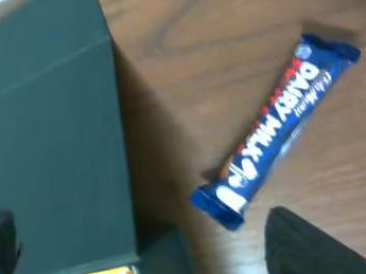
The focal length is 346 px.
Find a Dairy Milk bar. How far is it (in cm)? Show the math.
Pixel: (277, 133)
Opposite edges: (210, 216), (334, 41)
Size in pixels = √((334 - 210)² + (216 - 41)²) = 214 px
Actual size ≈ 14.5 cm
Depth = focal length · actual size / size in pixels = 346 · 14.5 / 214 = 23.4 cm
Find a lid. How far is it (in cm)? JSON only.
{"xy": [34, 111], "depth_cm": 31.9}
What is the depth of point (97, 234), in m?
0.226
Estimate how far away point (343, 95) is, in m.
0.233
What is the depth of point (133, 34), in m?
0.296
